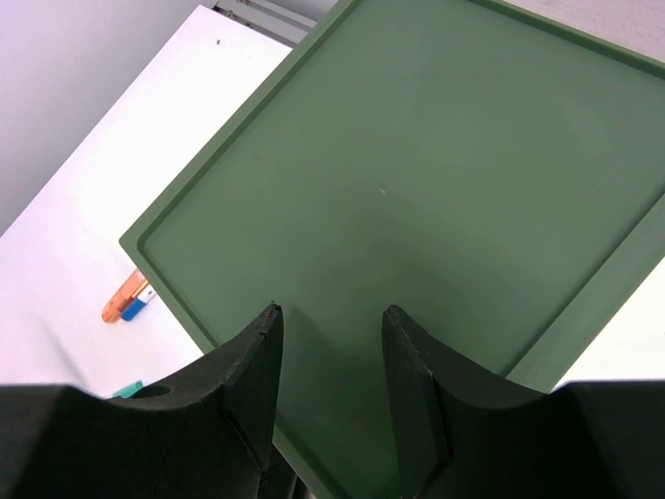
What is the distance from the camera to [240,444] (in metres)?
0.08

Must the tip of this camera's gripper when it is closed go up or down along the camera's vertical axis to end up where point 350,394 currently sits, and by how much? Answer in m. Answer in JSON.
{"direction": "down", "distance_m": 0.029}

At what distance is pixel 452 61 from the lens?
176 mm

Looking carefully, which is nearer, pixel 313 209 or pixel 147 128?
pixel 313 209

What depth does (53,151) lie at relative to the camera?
649mm

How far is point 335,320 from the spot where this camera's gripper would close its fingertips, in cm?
1.1

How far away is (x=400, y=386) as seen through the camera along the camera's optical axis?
10.9cm

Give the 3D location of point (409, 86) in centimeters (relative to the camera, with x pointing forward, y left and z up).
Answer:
(17.9, -3.1, 7.4)

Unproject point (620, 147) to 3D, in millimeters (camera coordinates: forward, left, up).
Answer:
(145, -100, 38)

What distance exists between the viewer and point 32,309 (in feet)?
1.68

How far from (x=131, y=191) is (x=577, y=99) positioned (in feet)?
1.69

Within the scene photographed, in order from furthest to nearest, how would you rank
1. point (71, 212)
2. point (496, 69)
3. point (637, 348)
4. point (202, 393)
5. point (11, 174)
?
point (11, 174) → point (71, 212) → point (637, 348) → point (496, 69) → point (202, 393)

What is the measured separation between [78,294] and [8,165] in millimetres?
288

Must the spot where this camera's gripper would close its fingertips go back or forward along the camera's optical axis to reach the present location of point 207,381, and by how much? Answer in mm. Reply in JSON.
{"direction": "back", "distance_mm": 68}

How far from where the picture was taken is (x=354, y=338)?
15.4 cm

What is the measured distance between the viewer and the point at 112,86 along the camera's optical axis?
0.66 meters

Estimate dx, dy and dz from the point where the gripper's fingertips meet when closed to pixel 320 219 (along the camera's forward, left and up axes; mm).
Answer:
(25, 5, 36)

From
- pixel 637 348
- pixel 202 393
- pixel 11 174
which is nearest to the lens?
pixel 202 393

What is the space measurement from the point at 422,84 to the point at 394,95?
13 mm

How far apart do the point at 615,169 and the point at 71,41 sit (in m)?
0.72

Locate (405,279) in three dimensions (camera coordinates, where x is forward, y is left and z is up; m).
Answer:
(0.155, -0.025, -0.009)

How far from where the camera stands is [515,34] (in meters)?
0.17

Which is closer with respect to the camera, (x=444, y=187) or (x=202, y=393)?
(x=202, y=393)

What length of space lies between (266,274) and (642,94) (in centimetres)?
15.9

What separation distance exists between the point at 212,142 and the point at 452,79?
0.12 meters

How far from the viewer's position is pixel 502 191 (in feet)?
0.50
